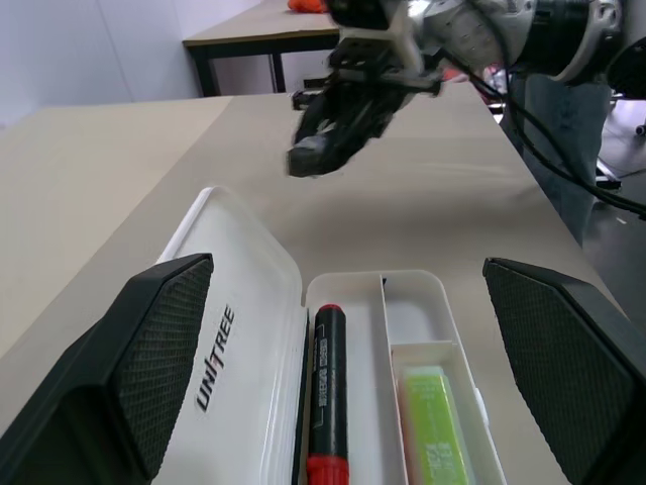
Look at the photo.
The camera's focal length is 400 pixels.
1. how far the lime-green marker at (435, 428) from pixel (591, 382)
about 0.147 m
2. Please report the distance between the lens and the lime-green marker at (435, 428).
about 0.193 m
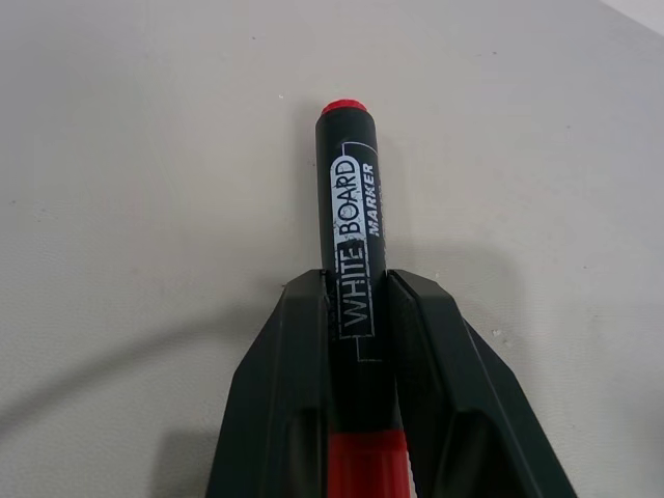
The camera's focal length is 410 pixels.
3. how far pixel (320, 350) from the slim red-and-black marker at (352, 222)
about 0.041 m
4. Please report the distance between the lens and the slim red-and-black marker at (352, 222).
about 0.100 m
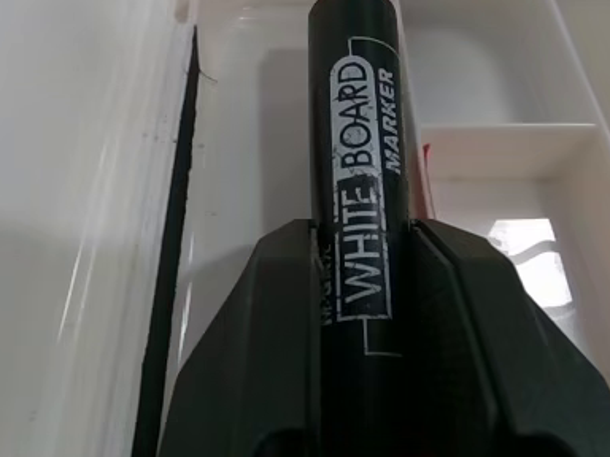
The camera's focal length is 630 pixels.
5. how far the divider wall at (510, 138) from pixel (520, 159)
about 0.006 m
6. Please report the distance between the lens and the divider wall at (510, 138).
about 0.126 m
